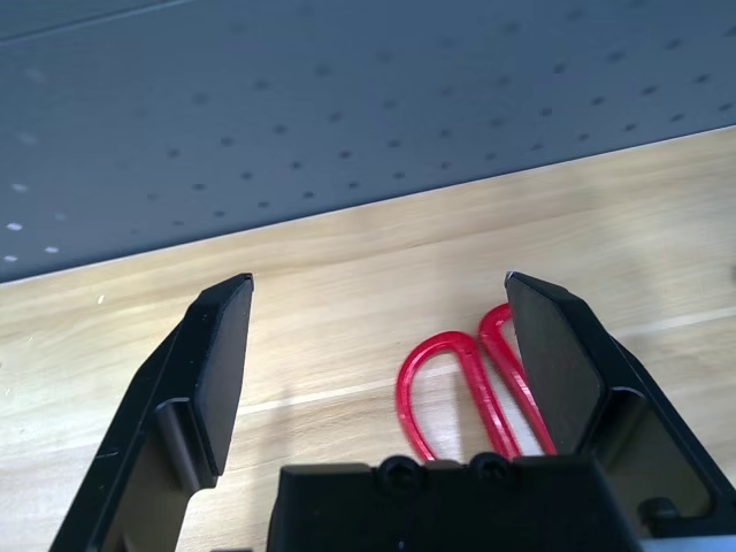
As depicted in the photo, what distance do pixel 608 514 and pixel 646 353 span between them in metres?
0.164

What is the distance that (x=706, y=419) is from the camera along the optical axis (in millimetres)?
179

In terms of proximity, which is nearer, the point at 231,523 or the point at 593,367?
the point at 593,367

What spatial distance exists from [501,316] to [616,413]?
13.0 centimetres

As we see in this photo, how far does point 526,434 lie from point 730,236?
0.430ft

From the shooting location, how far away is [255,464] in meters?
0.214

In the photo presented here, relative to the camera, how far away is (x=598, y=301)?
0.208m

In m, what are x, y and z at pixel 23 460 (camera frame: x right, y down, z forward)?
(-0.187, 0.099, 0.246)

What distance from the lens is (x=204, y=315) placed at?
99 mm

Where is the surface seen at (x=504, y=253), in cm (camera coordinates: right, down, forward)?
(6.9, -1.2, 22.8)

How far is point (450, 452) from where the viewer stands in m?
0.196

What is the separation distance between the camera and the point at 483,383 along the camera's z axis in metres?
0.200

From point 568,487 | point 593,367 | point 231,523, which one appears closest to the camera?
point 568,487

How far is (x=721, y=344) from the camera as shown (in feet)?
0.619

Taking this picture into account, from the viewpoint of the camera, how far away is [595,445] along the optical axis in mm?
89

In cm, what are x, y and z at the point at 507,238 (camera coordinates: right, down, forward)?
(7.1, -2.0, 23.1)

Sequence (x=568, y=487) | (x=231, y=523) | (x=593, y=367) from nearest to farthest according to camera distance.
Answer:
(x=568, y=487), (x=593, y=367), (x=231, y=523)

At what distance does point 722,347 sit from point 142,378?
0.712 ft

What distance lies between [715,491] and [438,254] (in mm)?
177

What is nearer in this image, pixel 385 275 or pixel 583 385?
pixel 583 385

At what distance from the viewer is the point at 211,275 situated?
0.270 metres

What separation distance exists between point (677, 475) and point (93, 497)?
8.8cm

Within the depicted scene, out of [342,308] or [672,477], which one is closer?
[672,477]
